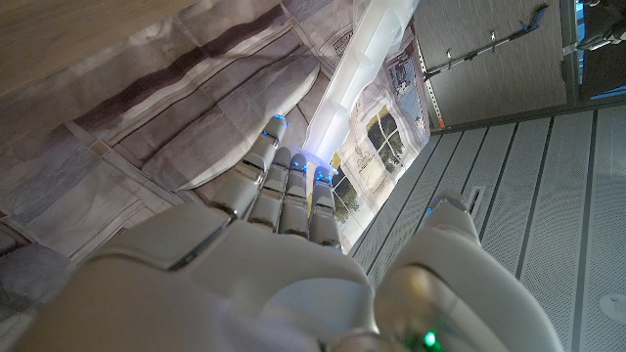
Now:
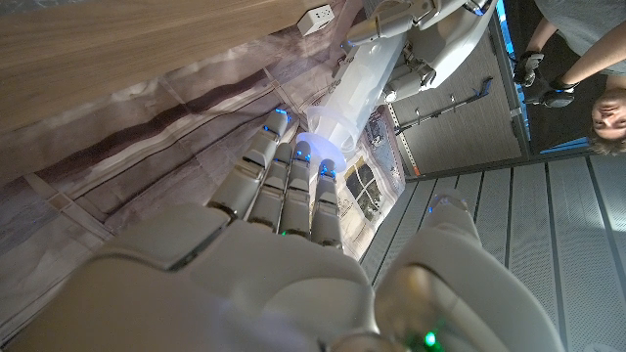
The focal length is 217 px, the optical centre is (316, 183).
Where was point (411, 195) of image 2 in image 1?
[433, 149]
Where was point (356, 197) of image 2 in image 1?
[377, 148]
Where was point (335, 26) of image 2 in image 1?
out of view
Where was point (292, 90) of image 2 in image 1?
[312, 29]
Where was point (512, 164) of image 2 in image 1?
[554, 113]
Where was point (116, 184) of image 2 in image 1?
[147, 132]
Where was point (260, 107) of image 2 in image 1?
[279, 49]
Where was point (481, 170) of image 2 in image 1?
[516, 121]
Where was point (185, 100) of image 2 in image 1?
[201, 42]
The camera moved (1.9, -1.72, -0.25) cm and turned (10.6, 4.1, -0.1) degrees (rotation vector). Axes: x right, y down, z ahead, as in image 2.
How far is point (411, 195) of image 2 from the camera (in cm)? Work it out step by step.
Same point in image 1: (433, 149)
Lens distortion: small
Corrected for the turn = (433, 149) rotated by (-10.6, -4.1, 0.1) degrees = (412, 190)
Disparity in y = 190 - 195 = -5 px, too small to triangulate
Depth ≈ 216.2 cm
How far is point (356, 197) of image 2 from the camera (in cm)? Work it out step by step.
Same point in image 1: (377, 148)
Lens distortion: small
Corrected for the turn = (377, 148) rotated by (-10.6, -4.1, 0.1) degrees = (360, 189)
Disparity in y = 189 - 197 = -8 px, too small to triangulate
Depth ≈ 92.7 cm
